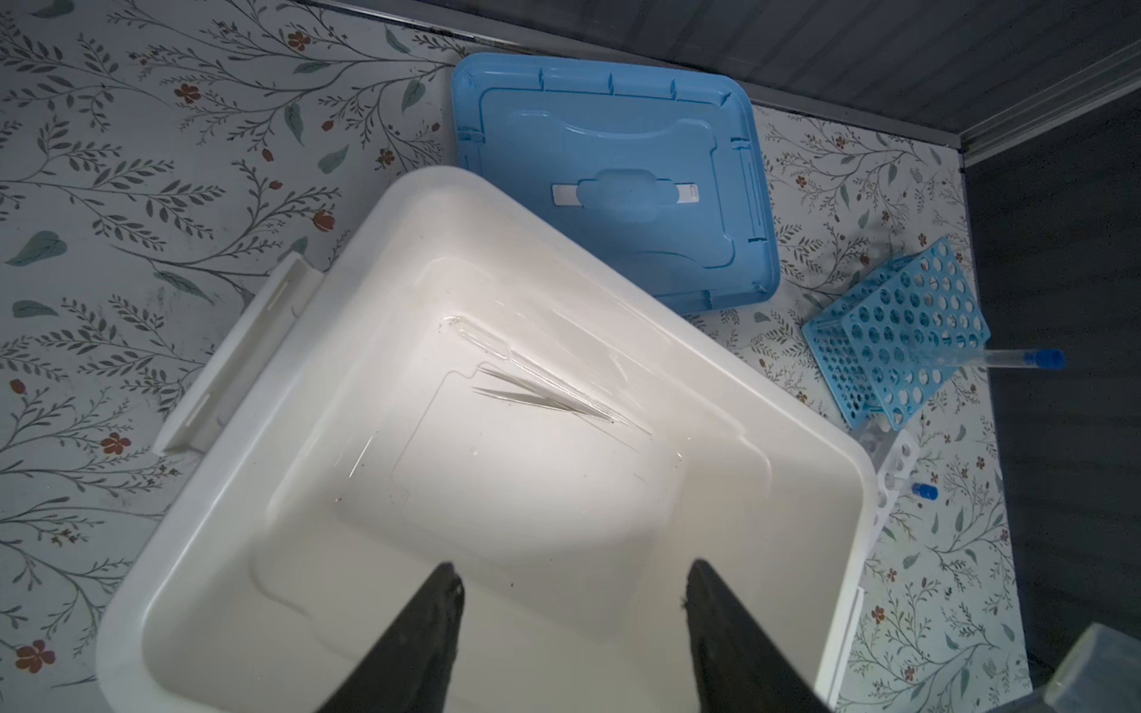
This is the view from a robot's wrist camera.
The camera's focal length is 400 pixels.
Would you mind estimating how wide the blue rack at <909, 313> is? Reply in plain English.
Looks like 208 millimetres.
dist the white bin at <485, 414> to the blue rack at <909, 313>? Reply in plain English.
About 474 millimetres.
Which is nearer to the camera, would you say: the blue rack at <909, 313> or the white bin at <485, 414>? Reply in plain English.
It's the white bin.
